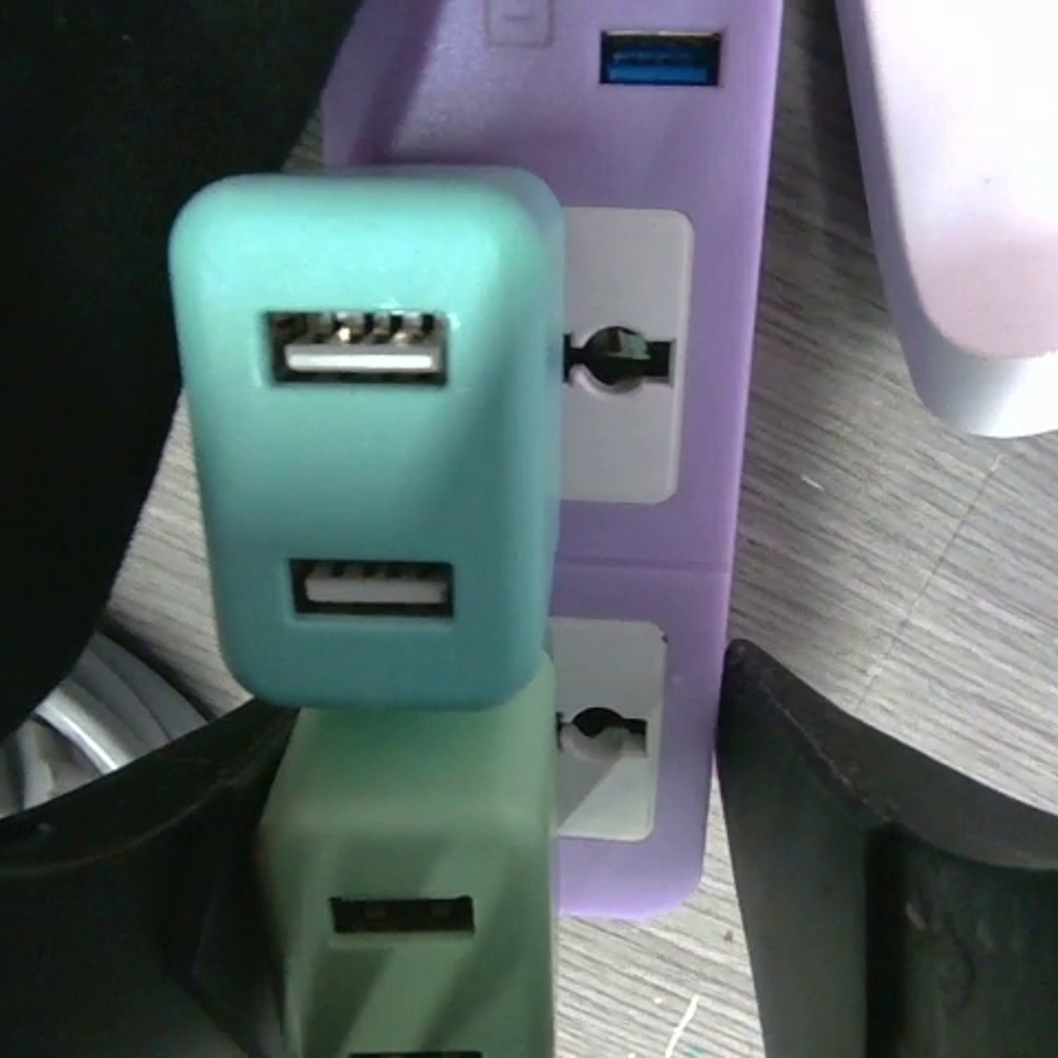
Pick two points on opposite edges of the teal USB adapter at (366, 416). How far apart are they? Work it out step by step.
Actual size ~ 4.3 cm
Endpoints: (366, 170), (366, 708)
Size in the image = 708 - 170 = 538 px
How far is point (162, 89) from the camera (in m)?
0.08
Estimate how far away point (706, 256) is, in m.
0.10
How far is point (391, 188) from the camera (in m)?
0.07
